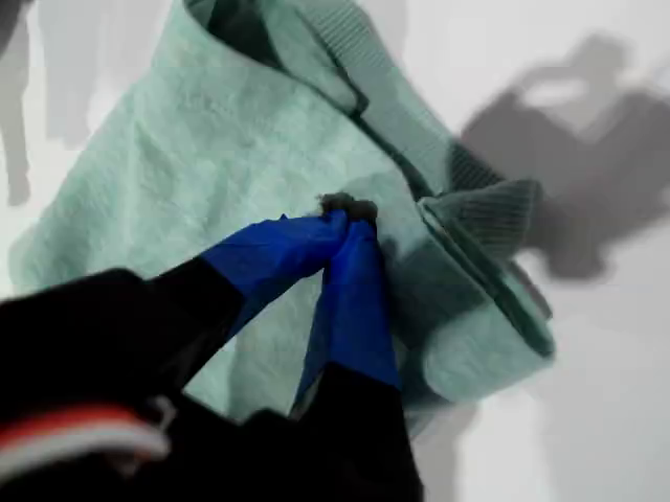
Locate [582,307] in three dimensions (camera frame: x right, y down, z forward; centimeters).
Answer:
(7.8, 1.8, 16.1)

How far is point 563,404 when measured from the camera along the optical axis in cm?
16.4

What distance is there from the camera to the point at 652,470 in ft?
0.506

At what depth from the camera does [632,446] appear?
0.157 m

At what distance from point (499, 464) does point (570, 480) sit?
0.021 m

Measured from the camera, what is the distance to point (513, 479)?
170mm

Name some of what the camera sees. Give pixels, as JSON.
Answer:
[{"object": "fabric", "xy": [209, 136]}]

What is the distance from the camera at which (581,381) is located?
0.162m

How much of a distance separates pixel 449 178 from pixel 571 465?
99 millimetres

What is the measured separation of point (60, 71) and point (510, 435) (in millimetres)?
300

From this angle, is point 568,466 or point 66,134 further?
point 66,134

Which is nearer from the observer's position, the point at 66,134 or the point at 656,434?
the point at 656,434

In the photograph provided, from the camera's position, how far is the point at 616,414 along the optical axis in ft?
0.520

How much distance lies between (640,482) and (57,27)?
357mm

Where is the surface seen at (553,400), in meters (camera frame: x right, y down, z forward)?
(0.071, 0.048, 0.166)

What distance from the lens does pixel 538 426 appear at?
0.167 metres

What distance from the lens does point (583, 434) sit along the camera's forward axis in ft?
0.532
